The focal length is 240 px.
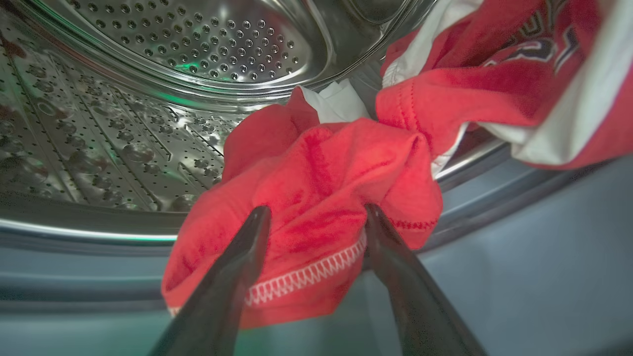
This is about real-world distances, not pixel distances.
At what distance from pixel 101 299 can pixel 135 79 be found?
12.13 inches

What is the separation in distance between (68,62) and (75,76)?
0.02m

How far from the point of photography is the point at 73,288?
104mm

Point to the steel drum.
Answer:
(198, 44)

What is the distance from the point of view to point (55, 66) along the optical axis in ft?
0.84

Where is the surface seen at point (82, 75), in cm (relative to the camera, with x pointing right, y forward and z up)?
(-28.2, 27.4, 14.0)

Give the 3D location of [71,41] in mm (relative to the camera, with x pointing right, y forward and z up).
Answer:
(-284, 259, 175)

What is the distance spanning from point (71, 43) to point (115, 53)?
0.04 metres

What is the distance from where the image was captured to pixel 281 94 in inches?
13.45

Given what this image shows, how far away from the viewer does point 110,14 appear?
0.25 m

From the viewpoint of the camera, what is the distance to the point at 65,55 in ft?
0.86

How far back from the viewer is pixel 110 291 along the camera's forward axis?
111 millimetres

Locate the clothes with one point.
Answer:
(316, 162)

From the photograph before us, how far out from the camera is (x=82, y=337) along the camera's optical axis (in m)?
0.09

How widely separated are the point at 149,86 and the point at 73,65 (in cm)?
8.0

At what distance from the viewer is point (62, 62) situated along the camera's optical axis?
261mm
